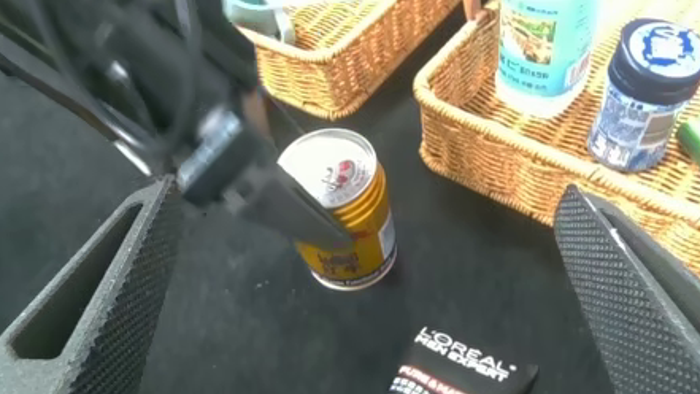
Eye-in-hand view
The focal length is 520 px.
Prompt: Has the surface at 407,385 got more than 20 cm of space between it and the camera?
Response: yes

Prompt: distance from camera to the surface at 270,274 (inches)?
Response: I'd estimate 14.5 in.

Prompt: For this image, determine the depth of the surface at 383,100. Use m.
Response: It's about 0.455 m away.

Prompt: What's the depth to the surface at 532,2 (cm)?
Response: It's roughly 33.1 cm from the lens.

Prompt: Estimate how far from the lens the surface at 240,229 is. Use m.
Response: I'd say 0.398 m.

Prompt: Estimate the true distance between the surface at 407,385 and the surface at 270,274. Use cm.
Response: Estimated: 13.4 cm.

